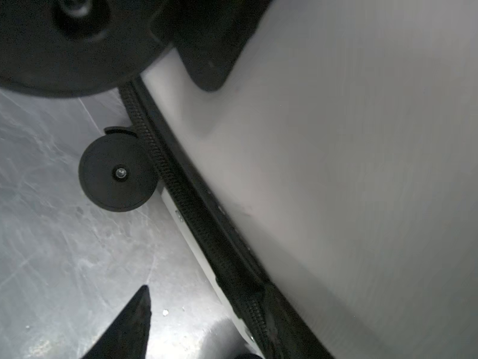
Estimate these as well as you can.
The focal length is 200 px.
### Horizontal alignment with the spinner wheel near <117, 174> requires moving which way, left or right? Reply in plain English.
Should be left.

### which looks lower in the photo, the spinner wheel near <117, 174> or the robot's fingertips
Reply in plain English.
The robot's fingertips are lower in the photo.

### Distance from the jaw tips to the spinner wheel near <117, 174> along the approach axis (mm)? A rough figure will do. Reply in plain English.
88 mm ahead.

